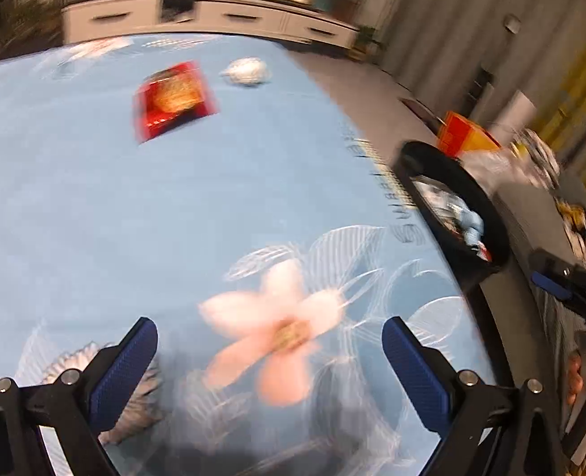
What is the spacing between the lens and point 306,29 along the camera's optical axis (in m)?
1.566

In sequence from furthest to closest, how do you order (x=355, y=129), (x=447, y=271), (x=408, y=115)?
(x=408, y=115), (x=355, y=129), (x=447, y=271)

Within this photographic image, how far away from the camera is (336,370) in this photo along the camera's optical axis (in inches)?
6.18

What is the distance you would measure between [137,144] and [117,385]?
0.208 metres

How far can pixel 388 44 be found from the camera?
6.700 feet

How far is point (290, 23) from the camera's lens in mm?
1486

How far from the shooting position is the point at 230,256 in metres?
0.178

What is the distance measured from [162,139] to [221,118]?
0.069 meters

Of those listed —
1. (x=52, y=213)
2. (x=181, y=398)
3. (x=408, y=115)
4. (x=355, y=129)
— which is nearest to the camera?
(x=181, y=398)

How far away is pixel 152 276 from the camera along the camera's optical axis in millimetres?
152

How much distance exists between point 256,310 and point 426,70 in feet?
8.319

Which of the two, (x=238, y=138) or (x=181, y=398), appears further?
(x=238, y=138)

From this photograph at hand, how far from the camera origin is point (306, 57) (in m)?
1.712

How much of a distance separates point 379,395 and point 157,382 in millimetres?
137

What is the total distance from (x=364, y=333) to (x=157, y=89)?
0.278m

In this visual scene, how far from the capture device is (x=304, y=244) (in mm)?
202

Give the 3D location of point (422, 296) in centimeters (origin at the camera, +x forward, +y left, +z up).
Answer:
(21.3, -11.0, -4.9)

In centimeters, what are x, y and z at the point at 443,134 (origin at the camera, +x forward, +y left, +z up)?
(112.0, -73.2, 49.6)

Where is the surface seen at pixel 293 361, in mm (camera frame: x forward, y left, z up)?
(152, -1, -73)

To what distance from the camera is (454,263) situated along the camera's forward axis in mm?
261

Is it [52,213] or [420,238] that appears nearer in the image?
[52,213]

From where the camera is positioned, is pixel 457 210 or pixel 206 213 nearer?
pixel 206 213

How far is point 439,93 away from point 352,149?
2.190 m
